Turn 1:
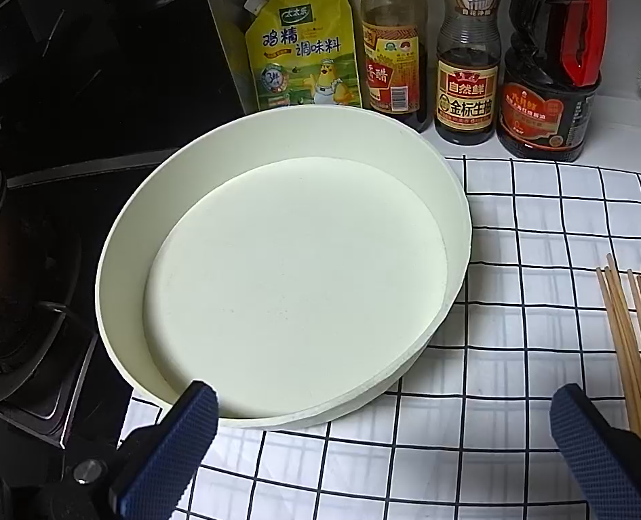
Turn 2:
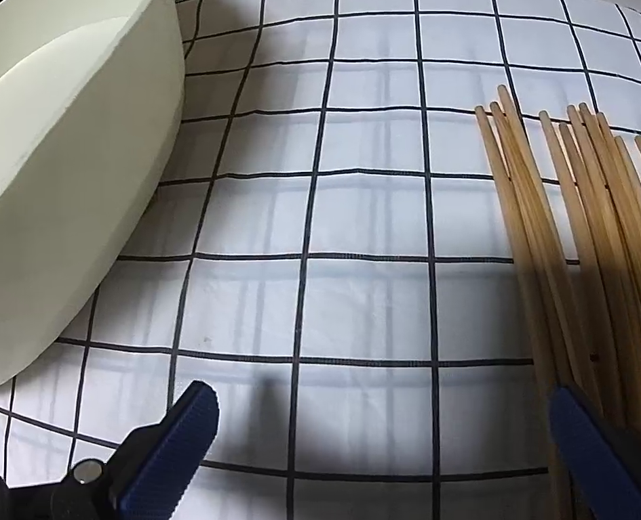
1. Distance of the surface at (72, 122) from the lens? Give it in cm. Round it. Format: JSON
{"estimate_cm": 10}
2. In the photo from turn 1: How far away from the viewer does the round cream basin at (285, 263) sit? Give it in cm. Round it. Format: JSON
{"estimate_cm": 34}
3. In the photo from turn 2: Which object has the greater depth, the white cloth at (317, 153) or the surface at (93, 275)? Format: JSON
{"estimate": "white cloth at (317, 153)"}
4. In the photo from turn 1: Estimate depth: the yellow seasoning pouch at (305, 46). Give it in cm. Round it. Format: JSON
{"estimate_cm": 43}
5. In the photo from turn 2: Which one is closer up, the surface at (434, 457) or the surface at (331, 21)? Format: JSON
{"estimate": "surface at (434, 457)"}
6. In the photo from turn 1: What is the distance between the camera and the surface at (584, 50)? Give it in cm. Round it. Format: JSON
{"estimate_cm": 27}
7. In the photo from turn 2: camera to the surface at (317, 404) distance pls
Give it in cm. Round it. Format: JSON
{"estimate_cm": 13}
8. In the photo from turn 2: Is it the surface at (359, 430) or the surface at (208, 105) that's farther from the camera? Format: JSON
{"estimate": "surface at (208, 105)"}
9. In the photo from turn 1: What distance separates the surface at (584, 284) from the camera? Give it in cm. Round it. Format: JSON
{"estimate_cm": 30}
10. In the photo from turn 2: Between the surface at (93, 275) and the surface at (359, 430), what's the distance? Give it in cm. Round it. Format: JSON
{"estimate_cm": 11}
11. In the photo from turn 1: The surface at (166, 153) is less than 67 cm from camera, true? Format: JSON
{"estimate": true}
